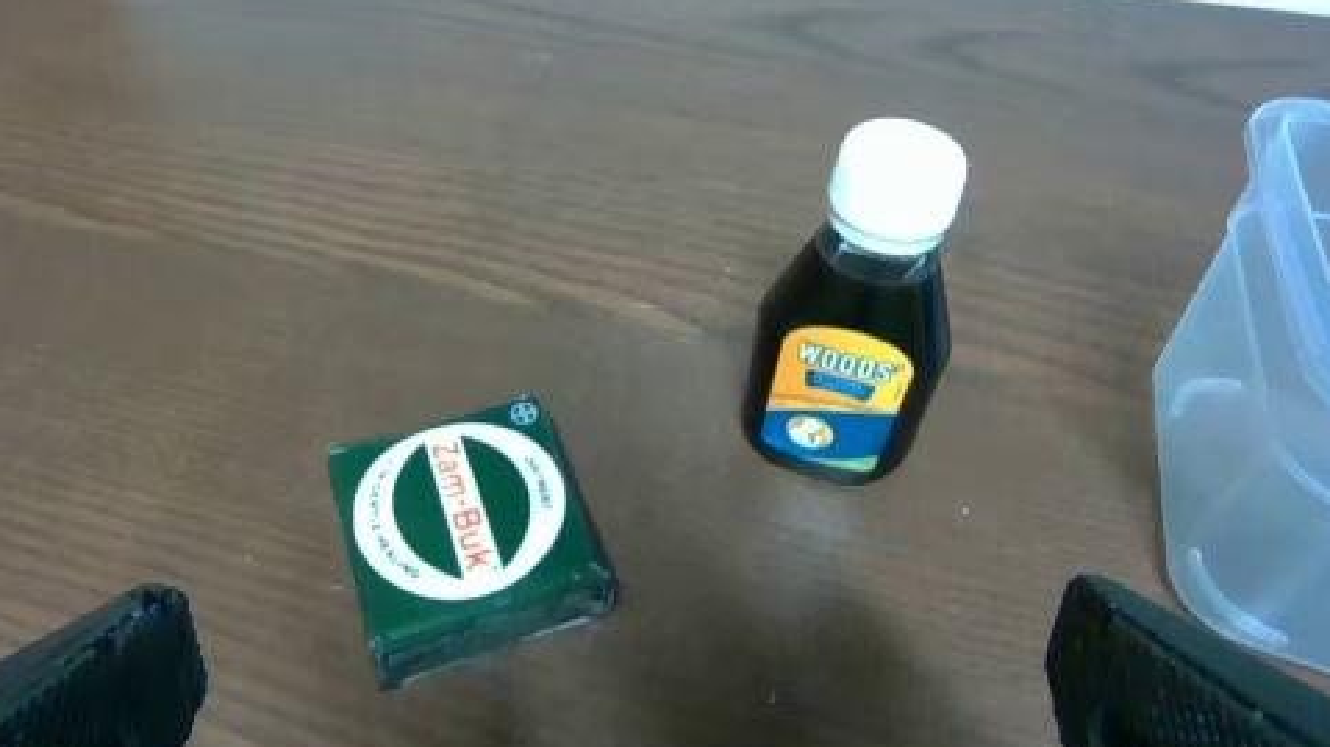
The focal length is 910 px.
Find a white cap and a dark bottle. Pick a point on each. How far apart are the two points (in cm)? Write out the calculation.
White cap: at (903, 159), depth ≈ 21.5 cm
Dark bottle: at (853, 315), depth ≈ 23.6 cm
Gap in the image plane ≈ 3.8 cm
Depth gap = 23.6 − 21.5 = 2.1 cm
Distance = √(gap in the image plane² + depth gap²) = √(3.8² + 2.1²) = 4.3 cm
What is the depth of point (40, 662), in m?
0.07
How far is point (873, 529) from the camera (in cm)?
26.9
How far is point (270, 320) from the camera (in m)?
0.33
